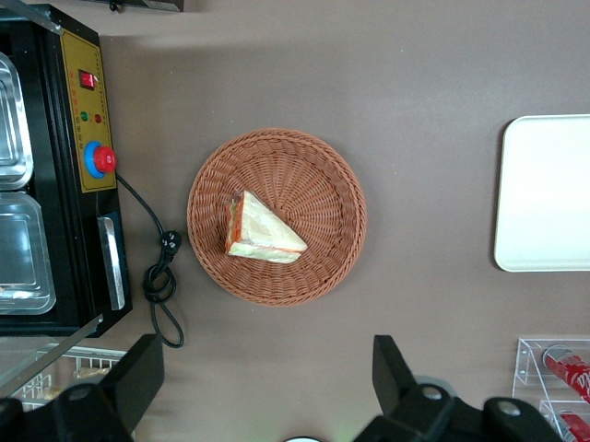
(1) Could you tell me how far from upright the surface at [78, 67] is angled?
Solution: 1°
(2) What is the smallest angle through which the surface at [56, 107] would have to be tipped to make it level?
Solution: 23°
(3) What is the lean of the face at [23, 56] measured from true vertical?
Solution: 86°
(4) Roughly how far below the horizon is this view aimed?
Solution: 80°
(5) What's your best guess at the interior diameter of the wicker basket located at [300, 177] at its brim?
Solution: 27.3 centimeters
